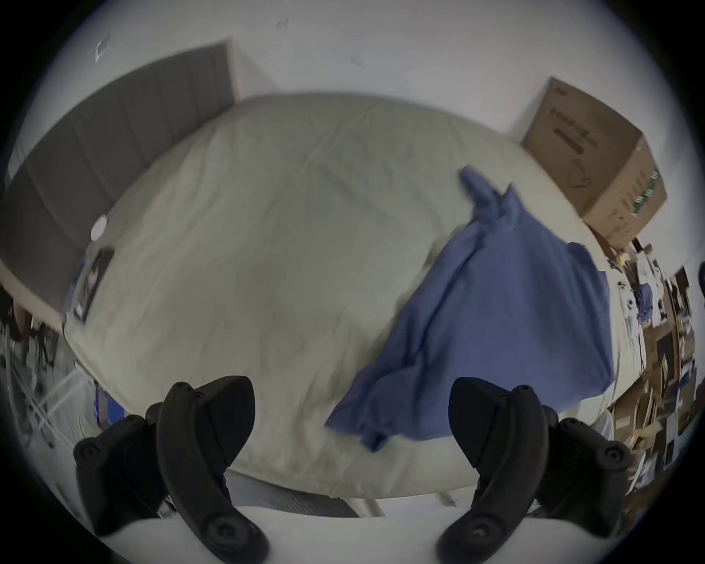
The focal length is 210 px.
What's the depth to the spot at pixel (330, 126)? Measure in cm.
~39.6 cm
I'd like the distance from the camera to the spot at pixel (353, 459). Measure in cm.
~13.3 cm
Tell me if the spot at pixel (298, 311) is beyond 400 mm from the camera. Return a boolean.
False
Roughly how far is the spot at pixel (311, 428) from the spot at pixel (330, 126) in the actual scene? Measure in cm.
~54.5 cm
